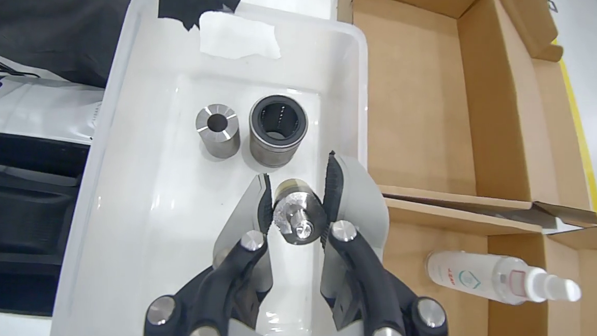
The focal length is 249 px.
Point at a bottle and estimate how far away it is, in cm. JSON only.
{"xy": [482, 280], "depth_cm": 20.9}
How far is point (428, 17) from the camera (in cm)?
37.1
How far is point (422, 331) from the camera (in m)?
0.065
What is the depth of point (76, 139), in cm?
44.7
